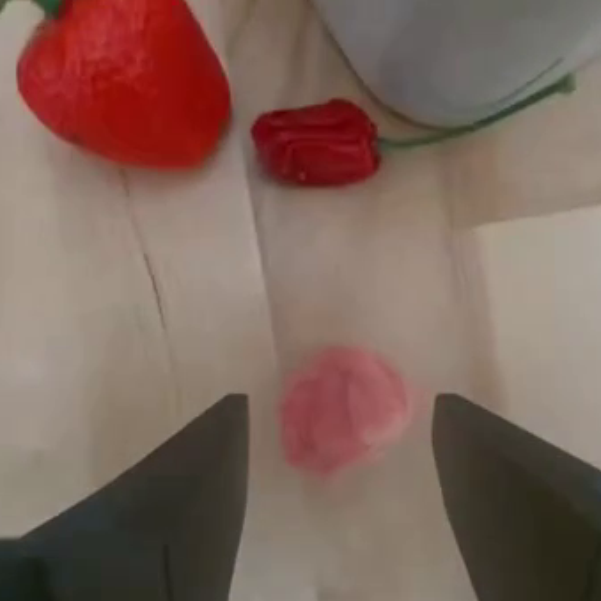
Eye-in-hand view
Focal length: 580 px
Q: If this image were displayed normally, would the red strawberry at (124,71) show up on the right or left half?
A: Left.
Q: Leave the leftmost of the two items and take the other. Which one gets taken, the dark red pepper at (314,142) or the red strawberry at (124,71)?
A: The dark red pepper.
